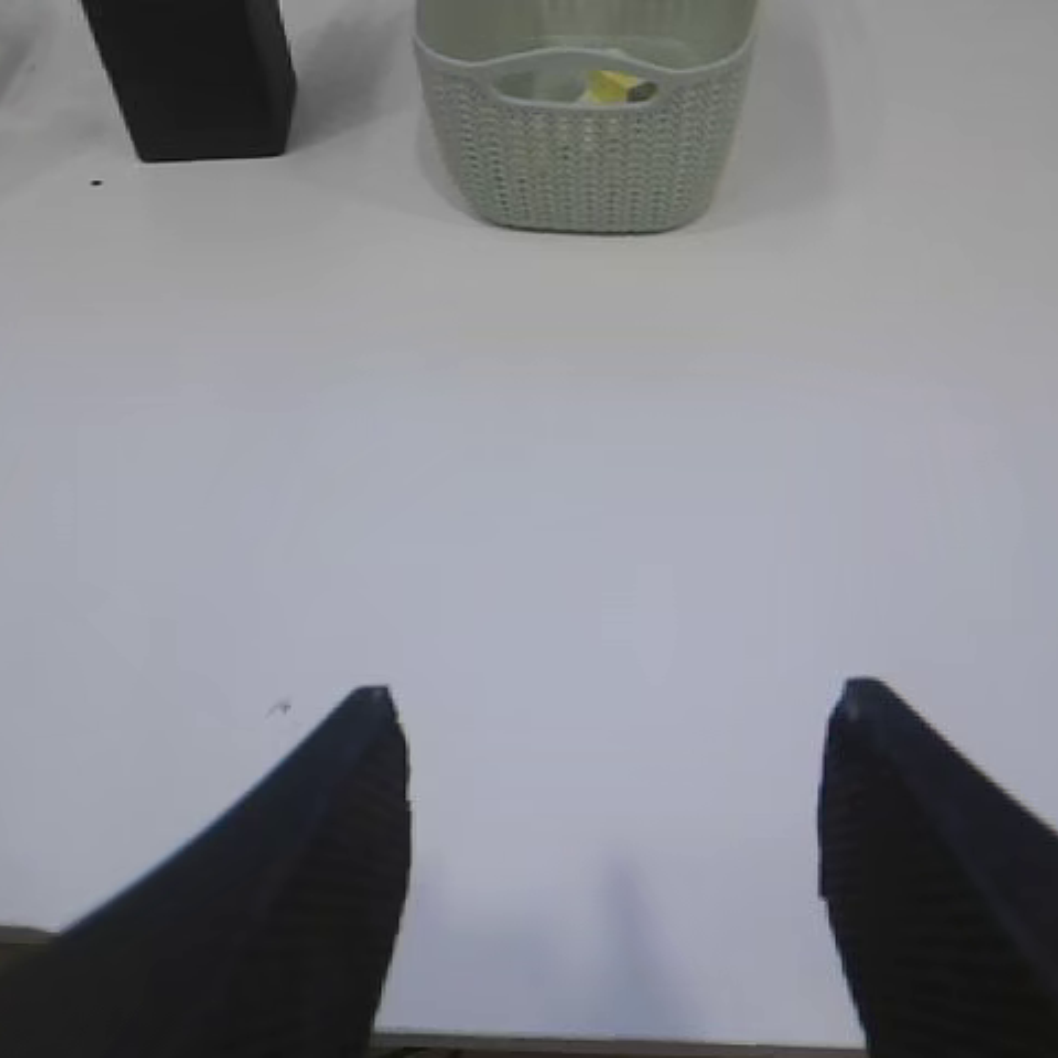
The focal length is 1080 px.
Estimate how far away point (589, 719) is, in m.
0.36
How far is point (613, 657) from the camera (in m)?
0.38
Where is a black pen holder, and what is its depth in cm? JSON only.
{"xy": [192, 76], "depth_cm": 52.6}
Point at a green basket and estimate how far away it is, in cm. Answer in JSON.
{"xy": [587, 122], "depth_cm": 46.4}
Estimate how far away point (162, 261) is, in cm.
51.1
